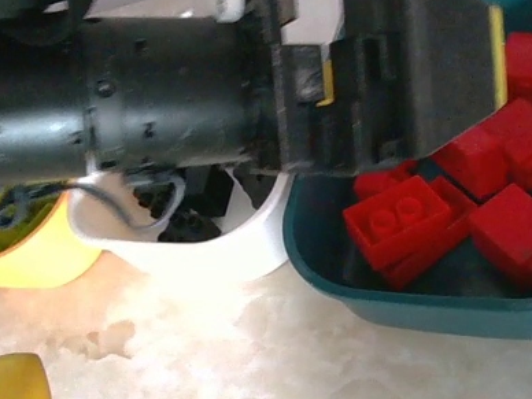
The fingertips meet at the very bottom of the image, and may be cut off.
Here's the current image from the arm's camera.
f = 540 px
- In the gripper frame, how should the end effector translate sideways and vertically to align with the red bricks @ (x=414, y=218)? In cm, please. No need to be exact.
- Move the gripper 6 cm to the right and 7 cm down.
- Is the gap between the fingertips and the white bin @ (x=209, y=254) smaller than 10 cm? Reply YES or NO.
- NO
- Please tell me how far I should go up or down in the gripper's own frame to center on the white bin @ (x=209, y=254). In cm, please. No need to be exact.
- In the tool frame, the vertical correction needed to align with the white bin @ (x=209, y=254) is 10 cm down.
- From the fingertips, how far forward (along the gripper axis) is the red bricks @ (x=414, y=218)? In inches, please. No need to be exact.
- Looks like 7 in.
